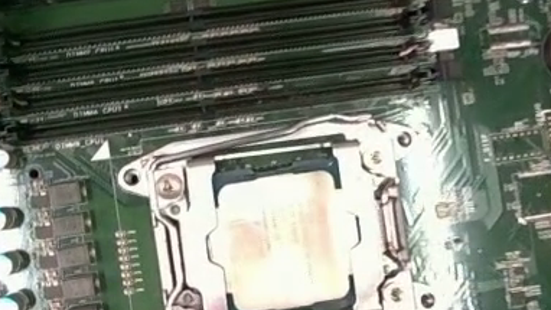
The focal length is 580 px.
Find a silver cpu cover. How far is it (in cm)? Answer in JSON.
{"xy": [264, 244], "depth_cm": 18.7}
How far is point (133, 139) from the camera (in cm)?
19.4
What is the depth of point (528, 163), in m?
0.201
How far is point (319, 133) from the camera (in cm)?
19.4
